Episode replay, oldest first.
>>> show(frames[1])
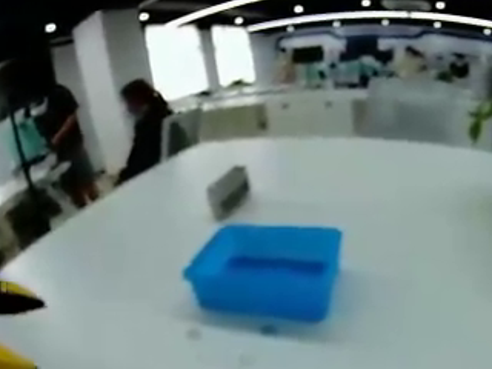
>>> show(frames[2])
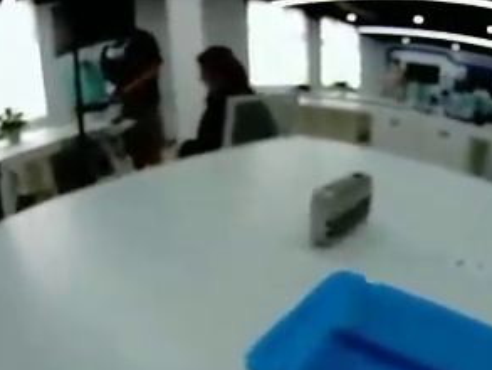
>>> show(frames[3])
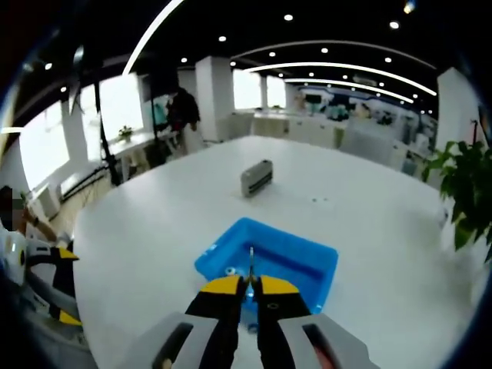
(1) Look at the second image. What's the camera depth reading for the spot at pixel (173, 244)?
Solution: ~0.4 m
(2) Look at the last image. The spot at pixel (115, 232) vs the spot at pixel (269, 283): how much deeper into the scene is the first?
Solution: ~0.2 m
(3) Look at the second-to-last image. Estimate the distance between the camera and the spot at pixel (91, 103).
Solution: ~1.7 m
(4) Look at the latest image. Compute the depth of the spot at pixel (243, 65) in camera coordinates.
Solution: ~4.0 m
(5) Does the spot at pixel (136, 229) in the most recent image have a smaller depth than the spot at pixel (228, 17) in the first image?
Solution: Yes
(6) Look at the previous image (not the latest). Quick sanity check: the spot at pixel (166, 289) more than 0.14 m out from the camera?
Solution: Yes
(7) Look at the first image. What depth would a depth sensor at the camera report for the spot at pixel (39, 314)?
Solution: ~0.4 m
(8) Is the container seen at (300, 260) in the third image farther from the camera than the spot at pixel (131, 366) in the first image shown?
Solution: No
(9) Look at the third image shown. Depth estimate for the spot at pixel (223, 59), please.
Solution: ~3.0 m
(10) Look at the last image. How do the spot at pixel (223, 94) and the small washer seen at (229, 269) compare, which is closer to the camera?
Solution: The small washer seen at (229, 269)
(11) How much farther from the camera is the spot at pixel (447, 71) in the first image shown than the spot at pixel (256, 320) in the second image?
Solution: 4.4 m
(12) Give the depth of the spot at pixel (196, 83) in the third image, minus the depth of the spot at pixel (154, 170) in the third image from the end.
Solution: 2.6 m
